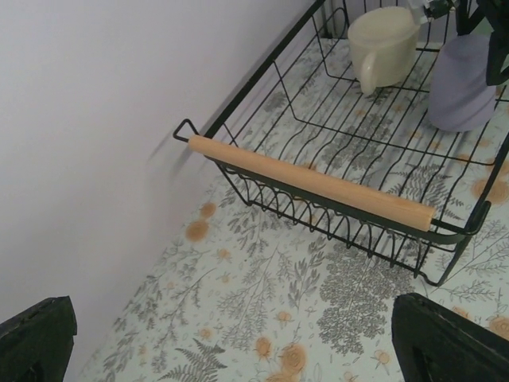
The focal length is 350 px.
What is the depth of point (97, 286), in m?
0.477
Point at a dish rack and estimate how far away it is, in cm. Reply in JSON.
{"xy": [328, 137], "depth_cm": 57.9}
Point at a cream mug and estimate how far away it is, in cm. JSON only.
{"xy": [385, 29], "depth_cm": 51.4}
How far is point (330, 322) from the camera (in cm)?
41.3
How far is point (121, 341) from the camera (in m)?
0.497
